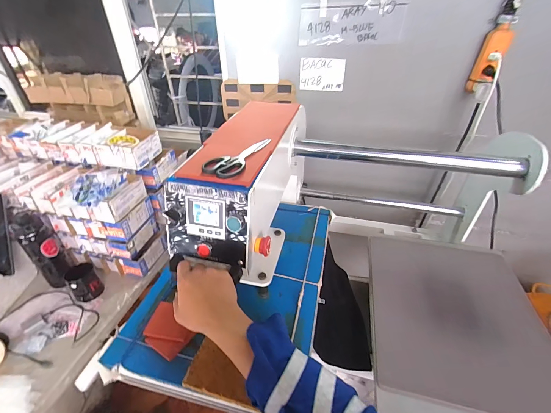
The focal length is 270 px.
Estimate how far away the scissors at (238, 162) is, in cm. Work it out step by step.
Edges: (201, 167), (270, 141)
Physical span across the line of sight ≈ 14.1 cm
Apparent span = sqrt((270 - 201)^2 + (167 - 141)^2) = 74 px
Distance = focal length * physical span / apparent span = 270 * 14.1 / 74 = 51.4 cm
